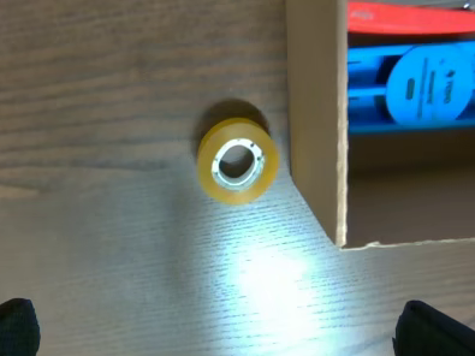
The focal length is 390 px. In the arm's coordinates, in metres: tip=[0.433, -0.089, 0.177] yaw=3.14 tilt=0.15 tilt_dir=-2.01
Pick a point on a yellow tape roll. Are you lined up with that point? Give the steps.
Yellow tape roll: pixel (236, 132)
Spot straight below the gripper: (195, 151)
Error right in the picture ≈ 0.026 m
Error up in the picture ≈ 0.014 m
Picture right, in the arm's axes = (cos(yaw), sin(yaw)) = (cos(3.14), sin(3.14)) = (-1.000, 0.002)
Picture up, in the arm's axes = (-sin(yaw), cos(yaw)) = (-0.002, -1.000)
Move = error right × picture right + error up × picture up = 0.026 × (-1.000, 0.002) + 0.014 × (-0.002, -1.000) = (-0.026, -0.014) m
Target = tip + move = (0.433, -0.089) + (-0.026, -0.014) = (0.407, -0.103) m
Length of the move = √((-0.026)² + (-0.014)²) = 0.030 m
Lined up (within 0.02 m)? 0.030 ≥ 0.02, so no
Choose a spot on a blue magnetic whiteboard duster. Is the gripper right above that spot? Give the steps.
Blue magnetic whiteboard duster: pixel (425, 87)
Spot straight below the gripper: (195, 151)
Error right in the picture ≈ 0.140 m
Error up in the picture ≈ 0.044 m
Picture right, in the arm's axes = (cos(yaw), sin(yaw)) = (cos(3.14), sin(3.14)) = (-1.000, 0.002)
Picture up, in the arm's axes = (-sin(yaw), cos(yaw)) = (-0.002, -1.000)
Move = error right × picture right + error up × picture up = 0.140 × (-1.000, 0.002) + 0.044 × (-0.002, -1.000) = (-0.140, -0.044) m
Target = tip + move = (0.433, -0.089) + (-0.140, -0.044) = (0.293, -0.133) m
Length of the move = √((-0.140)² + (-0.044)²) = 0.147 m
Lined up (within 0.02 m)? 0.147 ≥ 0.02, so no
